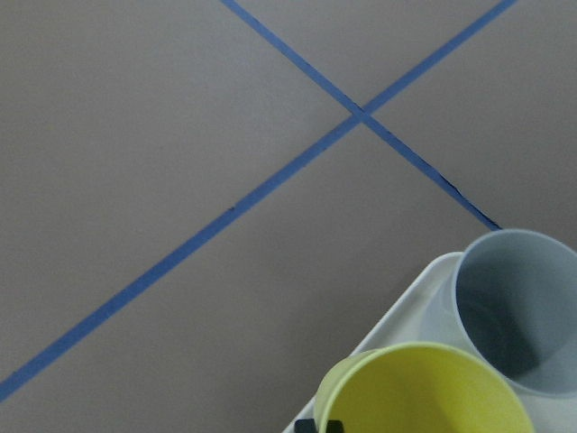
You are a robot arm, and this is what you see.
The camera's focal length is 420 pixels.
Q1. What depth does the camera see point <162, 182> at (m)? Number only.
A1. 0.300

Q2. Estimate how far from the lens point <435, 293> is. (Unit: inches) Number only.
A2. 10.7

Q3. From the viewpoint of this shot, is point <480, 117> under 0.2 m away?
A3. no

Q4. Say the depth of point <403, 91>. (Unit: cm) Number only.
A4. 34.6

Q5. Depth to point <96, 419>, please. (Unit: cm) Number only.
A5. 23.5

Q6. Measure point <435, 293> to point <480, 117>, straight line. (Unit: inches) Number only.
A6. 6.2

